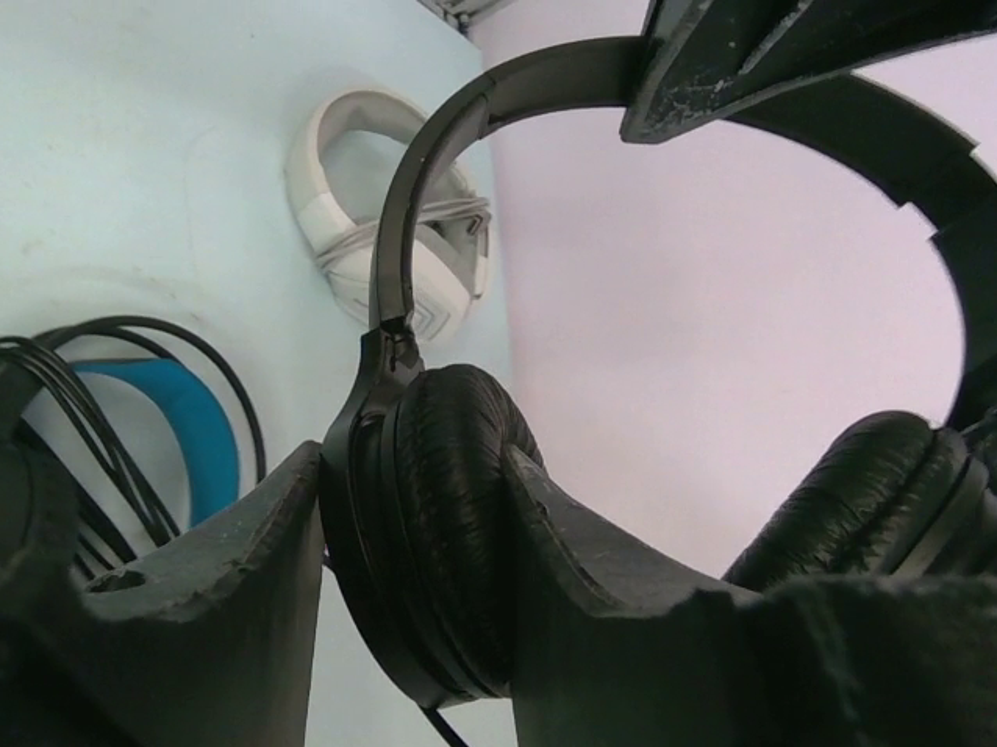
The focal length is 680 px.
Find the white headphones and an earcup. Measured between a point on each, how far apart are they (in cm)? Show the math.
White headphones: at (449, 272), depth ≈ 49.2 cm
Earcup: at (458, 414), depth ≈ 12.6 cm
Offset across the image ≈ 8.5 cm
Depth offset = 49.2 - 12.6 = 36.6 cm
Straight-line distance = √(offset across the image² + depth offset²) = √(8.5² + 36.6²) = 37.6 cm
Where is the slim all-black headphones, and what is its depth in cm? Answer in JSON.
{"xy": [914, 503], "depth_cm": 11.7}
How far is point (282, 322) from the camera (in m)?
0.490
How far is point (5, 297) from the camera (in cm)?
34.6
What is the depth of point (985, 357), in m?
0.163
